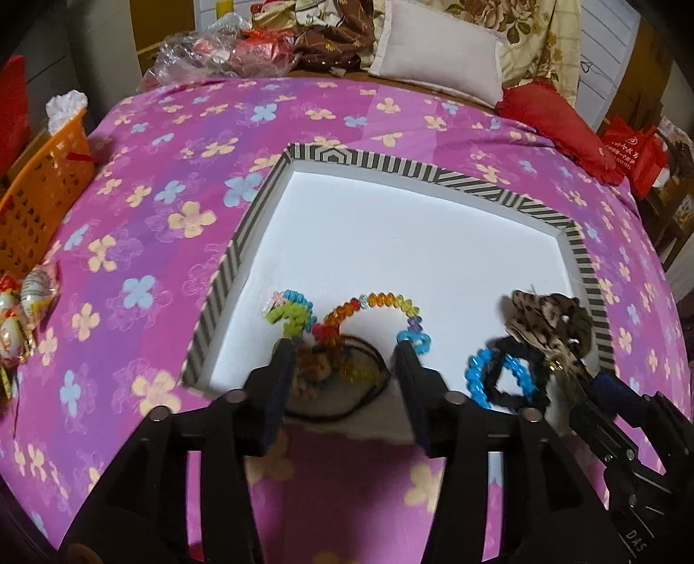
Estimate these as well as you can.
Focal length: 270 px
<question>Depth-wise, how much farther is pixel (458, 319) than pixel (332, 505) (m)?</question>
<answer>0.07 metres</answer>
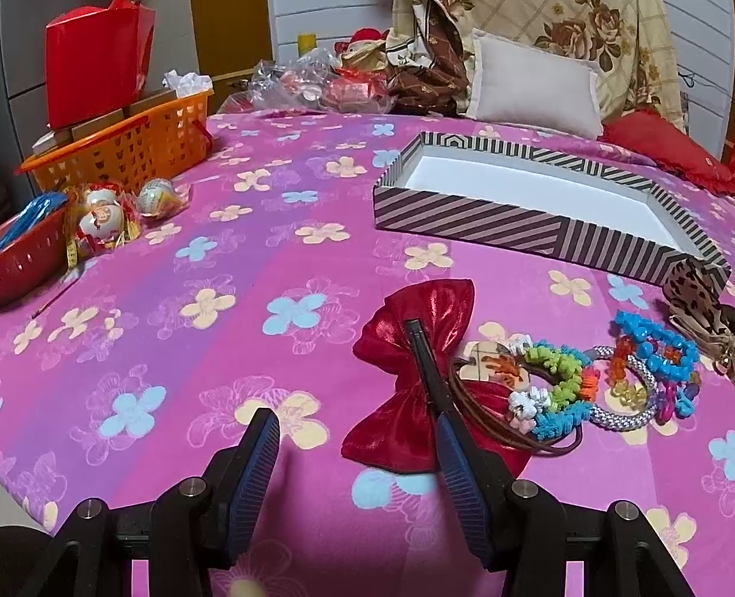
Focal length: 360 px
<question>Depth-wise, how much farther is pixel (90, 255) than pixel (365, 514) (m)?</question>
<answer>0.18 metres</answer>
